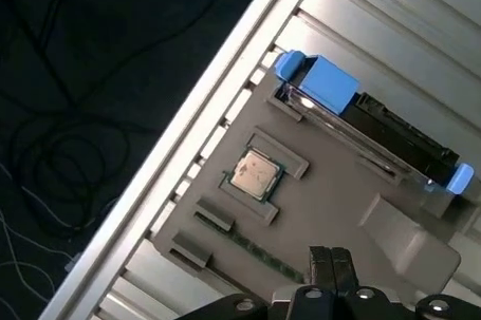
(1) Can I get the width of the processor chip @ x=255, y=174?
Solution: 3.6 cm
